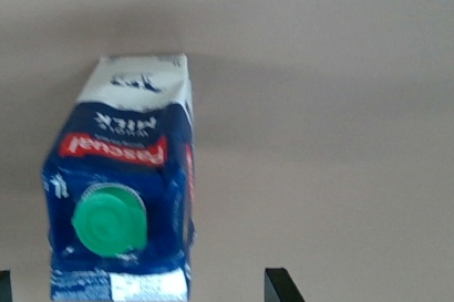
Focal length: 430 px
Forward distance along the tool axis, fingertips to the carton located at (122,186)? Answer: Roughly 4.2cm ahead of the tips.
